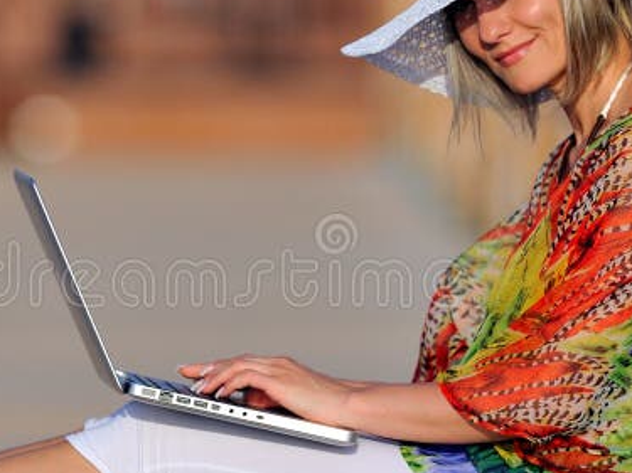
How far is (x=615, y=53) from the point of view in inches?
291

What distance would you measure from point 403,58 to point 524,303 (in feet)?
2.41

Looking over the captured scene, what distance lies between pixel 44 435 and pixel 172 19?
129ft

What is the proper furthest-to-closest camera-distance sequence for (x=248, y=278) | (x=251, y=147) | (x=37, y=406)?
1. (x=251, y=147)
2. (x=248, y=278)
3. (x=37, y=406)

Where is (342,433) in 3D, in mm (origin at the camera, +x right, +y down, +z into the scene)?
(36, 264, 7227)

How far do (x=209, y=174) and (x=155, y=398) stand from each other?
31.4 metres

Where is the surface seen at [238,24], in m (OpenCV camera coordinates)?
(-0.77, -2.10, 53.22)

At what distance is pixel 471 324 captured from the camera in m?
8.01

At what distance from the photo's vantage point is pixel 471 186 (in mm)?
26173

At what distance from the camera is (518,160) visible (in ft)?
70.7

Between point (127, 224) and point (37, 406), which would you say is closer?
point (37, 406)

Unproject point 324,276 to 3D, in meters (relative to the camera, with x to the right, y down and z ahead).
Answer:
(0.04, 0.17, 23.24)

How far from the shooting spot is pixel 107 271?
2235 cm

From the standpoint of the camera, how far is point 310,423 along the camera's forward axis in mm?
7262

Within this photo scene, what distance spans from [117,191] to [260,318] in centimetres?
1518

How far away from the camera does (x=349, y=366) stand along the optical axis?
16.0 metres

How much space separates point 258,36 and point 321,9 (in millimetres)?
773

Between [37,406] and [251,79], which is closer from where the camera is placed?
[37,406]

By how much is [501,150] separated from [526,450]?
1531cm

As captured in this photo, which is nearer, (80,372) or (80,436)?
(80,436)

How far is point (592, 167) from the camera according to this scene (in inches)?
285

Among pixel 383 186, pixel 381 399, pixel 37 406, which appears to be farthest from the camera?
pixel 383 186

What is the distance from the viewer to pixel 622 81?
7.38 metres
